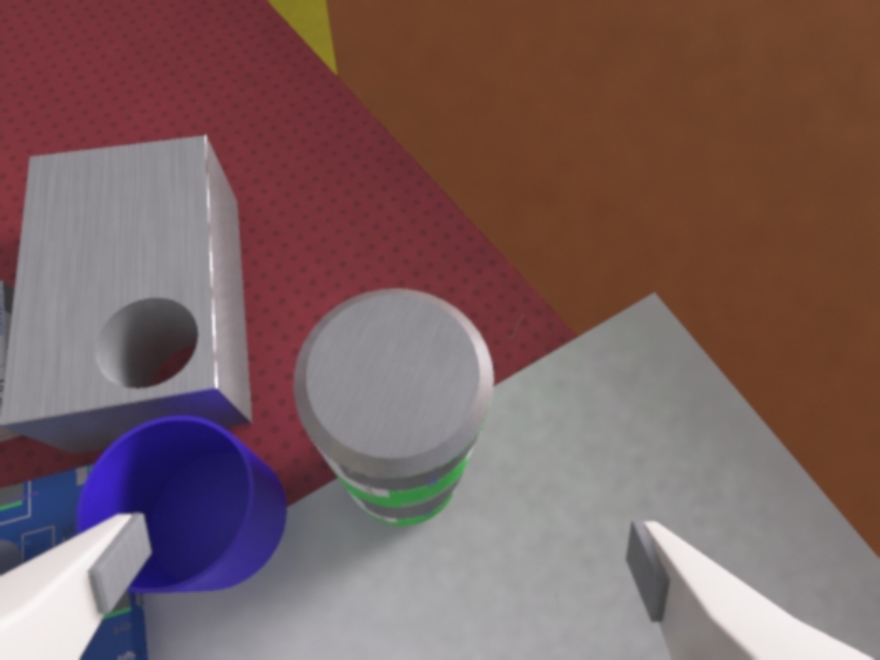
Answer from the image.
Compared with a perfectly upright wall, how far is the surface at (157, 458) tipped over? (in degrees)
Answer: 0
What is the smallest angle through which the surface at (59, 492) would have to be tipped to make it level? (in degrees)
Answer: 0
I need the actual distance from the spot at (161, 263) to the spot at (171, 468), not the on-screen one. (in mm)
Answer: 91
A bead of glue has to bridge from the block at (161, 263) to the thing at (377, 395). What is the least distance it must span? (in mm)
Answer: 51
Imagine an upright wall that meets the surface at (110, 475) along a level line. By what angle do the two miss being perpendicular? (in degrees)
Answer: 90
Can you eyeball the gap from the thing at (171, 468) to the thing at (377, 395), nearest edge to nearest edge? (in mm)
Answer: 29
